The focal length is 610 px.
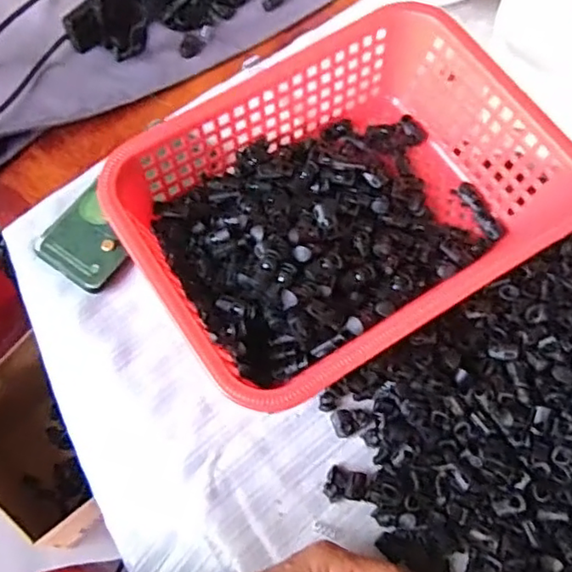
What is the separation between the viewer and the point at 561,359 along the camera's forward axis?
1.426ft

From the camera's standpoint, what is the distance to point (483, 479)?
427 mm

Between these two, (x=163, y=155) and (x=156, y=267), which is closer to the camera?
(x=156, y=267)

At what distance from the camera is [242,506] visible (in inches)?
16.47

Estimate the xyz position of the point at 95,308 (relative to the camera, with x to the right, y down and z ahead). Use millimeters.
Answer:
(-151, 17, 473)

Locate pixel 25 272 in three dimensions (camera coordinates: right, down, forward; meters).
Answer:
(-0.212, -0.011, 0.483)

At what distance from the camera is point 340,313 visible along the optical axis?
1.393 ft

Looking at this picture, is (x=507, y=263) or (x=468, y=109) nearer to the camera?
(x=507, y=263)

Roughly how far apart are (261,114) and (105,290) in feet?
0.595

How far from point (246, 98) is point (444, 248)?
0.186m

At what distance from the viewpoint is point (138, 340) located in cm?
46.4

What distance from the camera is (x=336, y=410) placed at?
44.8cm

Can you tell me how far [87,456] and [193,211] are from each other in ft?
0.704

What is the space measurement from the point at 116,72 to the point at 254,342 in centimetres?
29.8

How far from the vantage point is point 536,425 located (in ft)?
1.402

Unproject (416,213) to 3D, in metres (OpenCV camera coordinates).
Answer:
(0.099, -0.055, 0.494)

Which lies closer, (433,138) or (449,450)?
(449,450)

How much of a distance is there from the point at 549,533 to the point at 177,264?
1.004 ft

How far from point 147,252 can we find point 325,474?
199 mm

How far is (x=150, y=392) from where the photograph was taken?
0.448 metres

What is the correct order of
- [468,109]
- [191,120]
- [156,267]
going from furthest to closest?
[468,109] → [191,120] → [156,267]

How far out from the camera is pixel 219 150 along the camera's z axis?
0.483 meters

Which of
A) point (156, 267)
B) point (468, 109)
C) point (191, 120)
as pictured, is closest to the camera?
point (156, 267)
